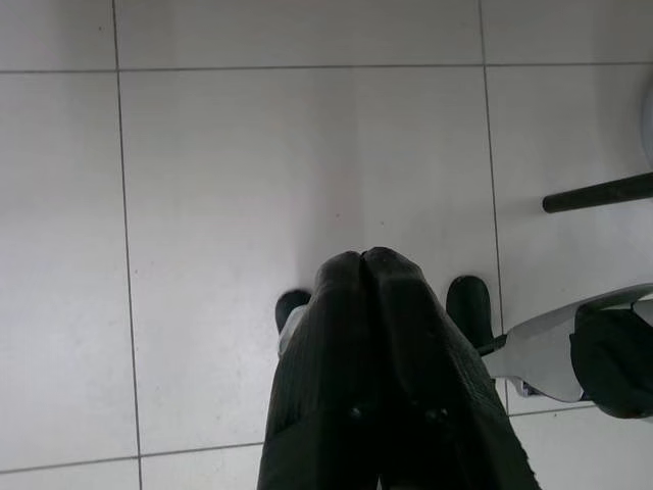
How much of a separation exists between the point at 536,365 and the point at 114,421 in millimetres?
579

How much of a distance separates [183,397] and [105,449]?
0.134 m

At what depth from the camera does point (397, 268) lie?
0.267 ft

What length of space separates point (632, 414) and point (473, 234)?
0.386 m

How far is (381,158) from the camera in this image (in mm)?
641

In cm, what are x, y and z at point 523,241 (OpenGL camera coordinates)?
(31.7, -0.1, -67.5)

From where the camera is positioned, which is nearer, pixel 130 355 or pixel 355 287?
pixel 355 287

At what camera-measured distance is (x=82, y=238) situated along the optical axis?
1.933 feet

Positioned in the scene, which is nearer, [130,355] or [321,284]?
[321,284]

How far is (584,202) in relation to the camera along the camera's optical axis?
1.950ft

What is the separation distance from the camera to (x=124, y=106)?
0.599m

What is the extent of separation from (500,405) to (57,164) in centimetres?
68.7

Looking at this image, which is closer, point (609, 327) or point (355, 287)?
point (355, 287)

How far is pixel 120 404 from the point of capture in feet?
1.966

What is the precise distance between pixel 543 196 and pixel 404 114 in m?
0.270

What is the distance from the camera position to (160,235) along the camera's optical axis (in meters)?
0.601

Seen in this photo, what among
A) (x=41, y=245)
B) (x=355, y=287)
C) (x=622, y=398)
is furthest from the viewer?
(x=41, y=245)

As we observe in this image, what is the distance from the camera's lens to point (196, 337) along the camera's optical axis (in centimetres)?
61.1

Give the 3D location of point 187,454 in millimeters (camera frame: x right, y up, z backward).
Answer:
(-221, -325, -614)

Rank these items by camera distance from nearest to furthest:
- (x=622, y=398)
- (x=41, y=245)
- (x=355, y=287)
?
(x=355, y=287) → (x=622, y=398) → (x=41, y=245)

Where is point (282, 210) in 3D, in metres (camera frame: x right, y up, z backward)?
(-0.076, 0.046, -0.621)

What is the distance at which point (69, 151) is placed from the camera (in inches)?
23.17

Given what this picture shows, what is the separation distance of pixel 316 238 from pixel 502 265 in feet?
1.015
